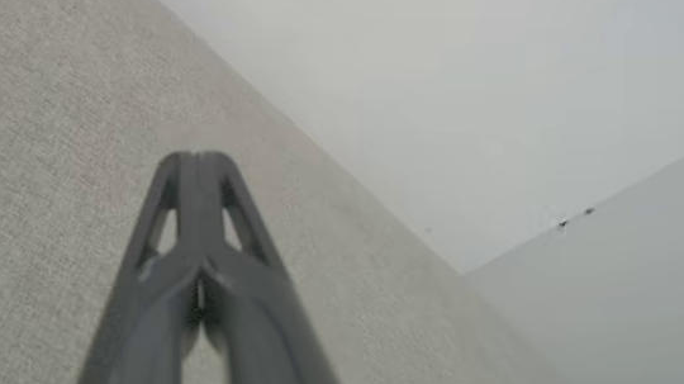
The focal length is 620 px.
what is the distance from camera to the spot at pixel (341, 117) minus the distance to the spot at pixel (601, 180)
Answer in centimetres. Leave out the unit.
-12.7
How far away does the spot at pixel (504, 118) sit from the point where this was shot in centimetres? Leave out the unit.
82.2
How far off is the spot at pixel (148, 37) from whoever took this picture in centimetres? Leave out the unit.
38.8
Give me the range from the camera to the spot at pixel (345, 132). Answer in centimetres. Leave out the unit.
80.1
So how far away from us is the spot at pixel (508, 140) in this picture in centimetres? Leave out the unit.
84.6
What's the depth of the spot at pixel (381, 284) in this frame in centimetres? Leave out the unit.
46.1
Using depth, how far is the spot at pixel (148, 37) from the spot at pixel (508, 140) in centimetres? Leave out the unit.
56.4
